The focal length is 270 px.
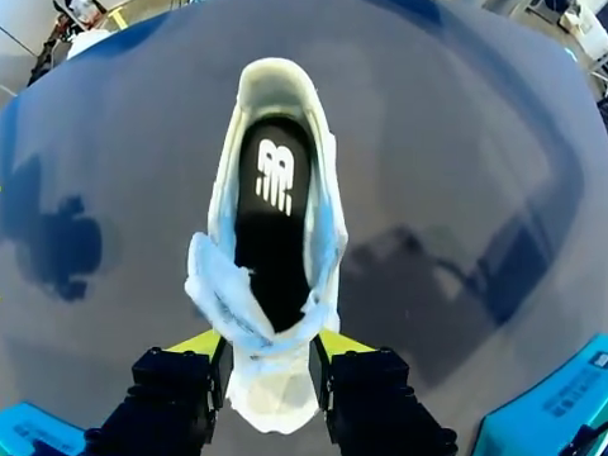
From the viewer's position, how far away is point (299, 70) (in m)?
0.14

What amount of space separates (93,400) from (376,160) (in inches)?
18.41

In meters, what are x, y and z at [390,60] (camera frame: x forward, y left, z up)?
(0.270, -0.113, 0.203)

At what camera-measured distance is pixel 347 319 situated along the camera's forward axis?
0.24 m

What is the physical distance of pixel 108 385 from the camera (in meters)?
0.22

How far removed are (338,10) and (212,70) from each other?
19.7cm

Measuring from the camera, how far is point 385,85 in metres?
0.27

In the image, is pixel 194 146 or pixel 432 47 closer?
pixel 194 146

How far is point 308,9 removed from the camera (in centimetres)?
27.7

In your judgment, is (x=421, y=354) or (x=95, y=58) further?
(x=95, y=58)

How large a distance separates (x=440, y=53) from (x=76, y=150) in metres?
0.51

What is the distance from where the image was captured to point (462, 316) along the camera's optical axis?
243mm

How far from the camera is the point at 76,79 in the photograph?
26.3 centimetres

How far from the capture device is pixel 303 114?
162 millimetres

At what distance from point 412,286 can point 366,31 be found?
31.4cm

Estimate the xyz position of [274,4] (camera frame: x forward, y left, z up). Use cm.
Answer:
(27.8, 3.0, 31.4)
